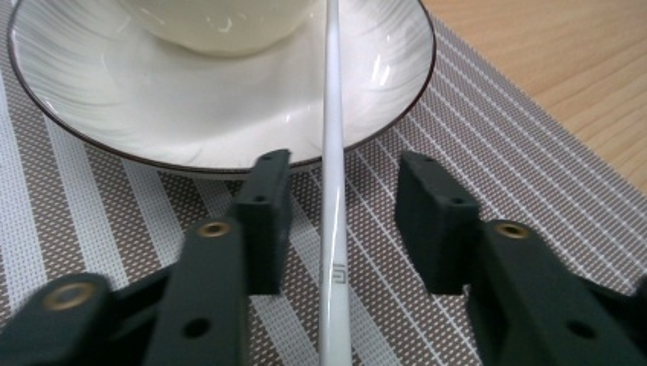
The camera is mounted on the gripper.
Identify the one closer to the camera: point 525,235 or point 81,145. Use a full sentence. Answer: In the comparison between point 525,235 and point 81,145, the closer to the camera is point 525,235.
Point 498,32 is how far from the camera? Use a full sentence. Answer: Point 498,32 sits 221 millimeters from the camera.
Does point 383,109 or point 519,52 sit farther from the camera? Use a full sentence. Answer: Ranking point 383,109 and point 519,52 by depth, the farther comes out as point 519,52.
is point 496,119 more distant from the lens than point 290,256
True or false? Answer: True
